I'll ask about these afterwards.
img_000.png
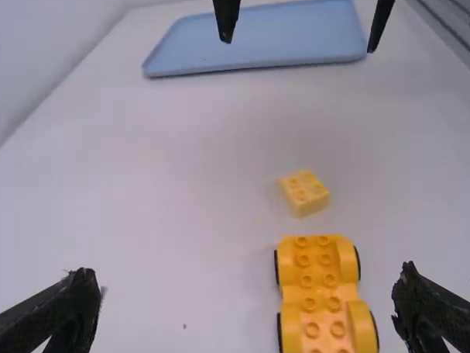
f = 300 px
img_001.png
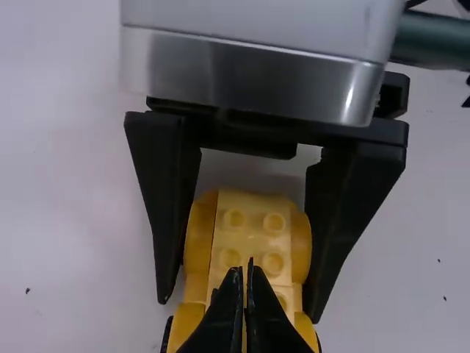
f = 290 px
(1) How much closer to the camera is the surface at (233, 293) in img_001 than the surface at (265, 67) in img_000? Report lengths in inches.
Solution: 16.1 inches
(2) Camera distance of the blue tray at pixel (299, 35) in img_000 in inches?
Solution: about 21.1 inches
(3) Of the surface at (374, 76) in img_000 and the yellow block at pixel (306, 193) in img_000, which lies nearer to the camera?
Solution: the yellow block at pixel (306, 193) in img_000
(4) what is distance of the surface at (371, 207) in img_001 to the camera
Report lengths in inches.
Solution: about 4.1 inches
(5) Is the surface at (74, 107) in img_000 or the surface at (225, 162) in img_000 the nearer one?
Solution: the surface at (225, 162) in img_000
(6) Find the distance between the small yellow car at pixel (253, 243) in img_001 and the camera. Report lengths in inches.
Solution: about 4.5 inches
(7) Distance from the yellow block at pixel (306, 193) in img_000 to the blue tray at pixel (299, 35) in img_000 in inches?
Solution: about 15.1 inches
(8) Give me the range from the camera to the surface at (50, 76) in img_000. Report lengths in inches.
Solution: about 22.9 inches
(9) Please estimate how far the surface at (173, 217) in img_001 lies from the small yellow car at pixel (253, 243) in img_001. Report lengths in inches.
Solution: about 1.3 inches
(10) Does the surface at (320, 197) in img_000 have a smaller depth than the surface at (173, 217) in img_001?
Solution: nope
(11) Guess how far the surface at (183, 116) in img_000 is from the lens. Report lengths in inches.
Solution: about 16.8 inches
